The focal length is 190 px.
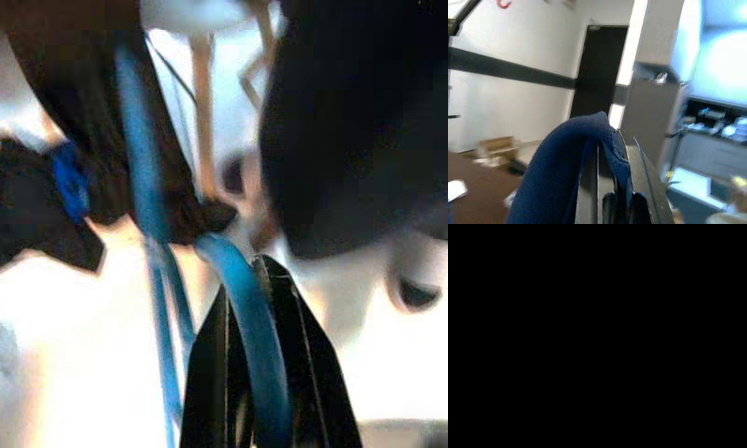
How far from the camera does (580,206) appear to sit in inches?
2.46

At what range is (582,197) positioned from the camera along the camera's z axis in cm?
6.5

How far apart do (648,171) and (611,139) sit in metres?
0.02

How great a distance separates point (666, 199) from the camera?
6.4 centimetres

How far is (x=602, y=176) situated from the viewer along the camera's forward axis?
0.233ft

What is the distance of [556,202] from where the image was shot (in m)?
0.09

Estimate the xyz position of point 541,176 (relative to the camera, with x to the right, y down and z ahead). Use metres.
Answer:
(-0.025, 0.031, 0.085)

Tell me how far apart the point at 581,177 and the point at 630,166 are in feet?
0.06

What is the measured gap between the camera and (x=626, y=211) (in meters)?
0.06

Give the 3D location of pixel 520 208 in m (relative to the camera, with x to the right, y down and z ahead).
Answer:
(-0.036, 0.046, 0.087)

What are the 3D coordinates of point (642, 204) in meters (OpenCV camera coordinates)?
(0.015, 0.032, 0.063)

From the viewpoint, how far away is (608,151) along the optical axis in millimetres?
75

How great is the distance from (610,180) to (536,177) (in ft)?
0.12

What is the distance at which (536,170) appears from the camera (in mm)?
86

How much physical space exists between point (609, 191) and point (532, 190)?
40 millimetres

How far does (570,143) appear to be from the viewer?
0.278 ft

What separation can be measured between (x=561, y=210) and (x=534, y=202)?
0.01 meters

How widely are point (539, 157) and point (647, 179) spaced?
0.158ft
